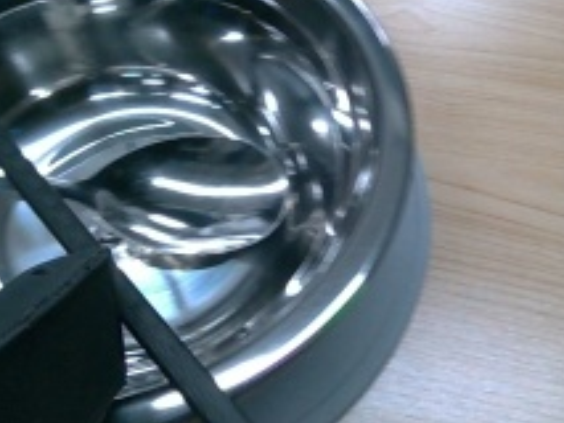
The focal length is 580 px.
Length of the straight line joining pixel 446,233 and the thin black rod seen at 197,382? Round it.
11 cm.
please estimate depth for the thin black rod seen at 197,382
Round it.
8 cm.
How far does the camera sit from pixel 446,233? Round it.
17 cm.
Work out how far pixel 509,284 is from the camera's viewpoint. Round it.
16 cm.
